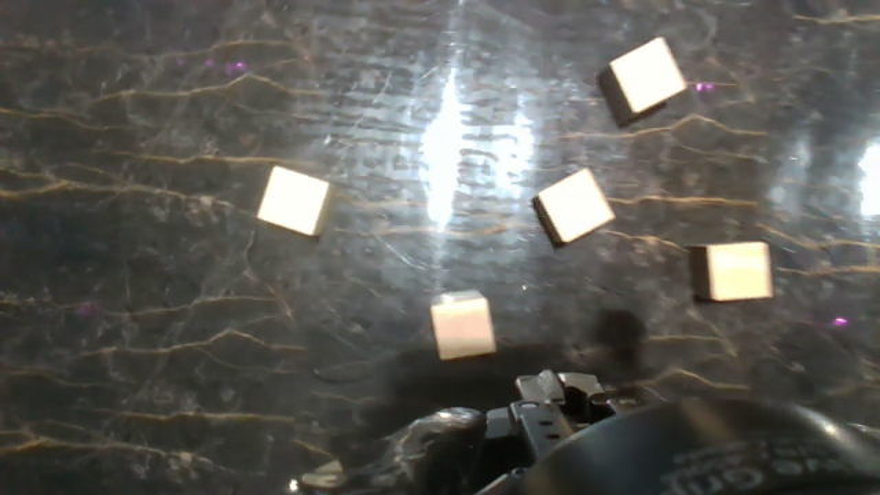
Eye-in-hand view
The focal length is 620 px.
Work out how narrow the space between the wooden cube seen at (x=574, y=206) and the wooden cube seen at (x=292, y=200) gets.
10.9 cm

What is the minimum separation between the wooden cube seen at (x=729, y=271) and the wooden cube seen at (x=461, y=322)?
11.7 cm

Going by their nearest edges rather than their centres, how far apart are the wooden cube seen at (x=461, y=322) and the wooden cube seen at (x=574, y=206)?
4.9 cm

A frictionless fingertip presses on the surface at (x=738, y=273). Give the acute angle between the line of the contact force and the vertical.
2 degrees

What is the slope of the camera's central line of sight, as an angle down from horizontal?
90 degrees

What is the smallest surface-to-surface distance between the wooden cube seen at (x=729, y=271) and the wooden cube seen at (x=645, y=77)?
7.8 cm

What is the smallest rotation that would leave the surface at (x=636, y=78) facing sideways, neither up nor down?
88 degrees

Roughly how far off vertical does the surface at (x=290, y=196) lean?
89 degrees

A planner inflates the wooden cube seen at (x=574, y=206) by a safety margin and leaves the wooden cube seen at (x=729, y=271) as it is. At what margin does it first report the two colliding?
5.1 cm

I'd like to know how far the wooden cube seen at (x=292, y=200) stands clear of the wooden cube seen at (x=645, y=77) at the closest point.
15.9 cm

